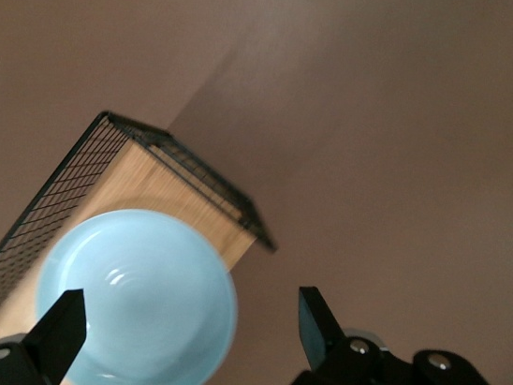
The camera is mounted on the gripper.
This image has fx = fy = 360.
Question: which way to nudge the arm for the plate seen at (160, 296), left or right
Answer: left

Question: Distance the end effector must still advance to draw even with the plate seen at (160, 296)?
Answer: 15.3 centimeters

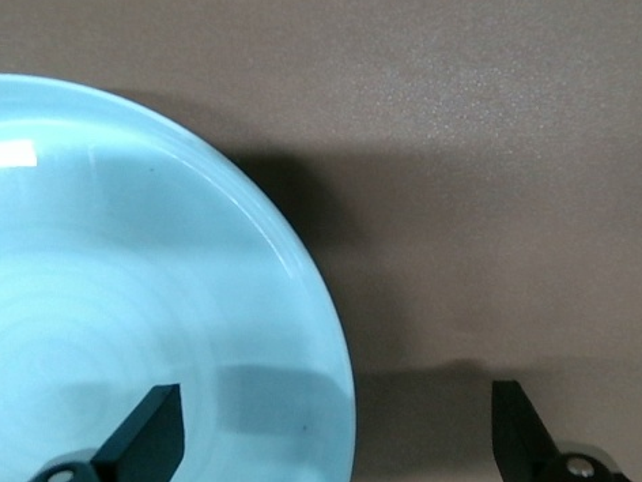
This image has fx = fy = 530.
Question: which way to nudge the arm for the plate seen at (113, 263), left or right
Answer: left

